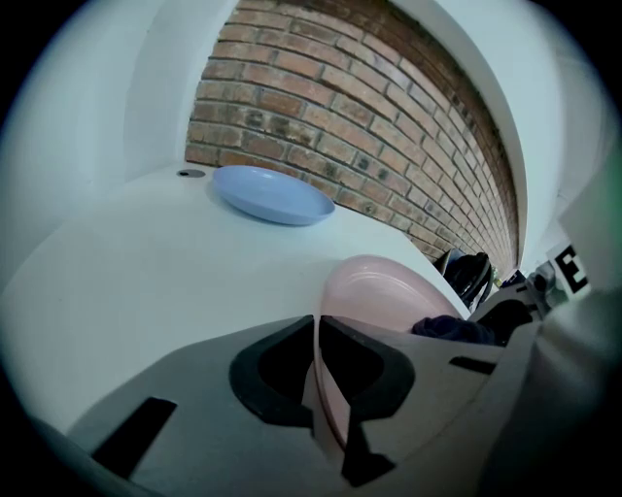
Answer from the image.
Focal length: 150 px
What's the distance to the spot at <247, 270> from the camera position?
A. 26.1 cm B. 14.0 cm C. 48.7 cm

B

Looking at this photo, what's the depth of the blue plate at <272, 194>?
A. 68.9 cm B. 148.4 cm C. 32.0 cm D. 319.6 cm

C

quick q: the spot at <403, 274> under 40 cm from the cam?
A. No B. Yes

B

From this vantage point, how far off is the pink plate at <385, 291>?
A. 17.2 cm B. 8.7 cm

A

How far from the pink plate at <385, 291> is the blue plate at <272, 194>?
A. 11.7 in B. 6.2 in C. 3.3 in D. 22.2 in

A

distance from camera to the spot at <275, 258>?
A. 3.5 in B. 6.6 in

B

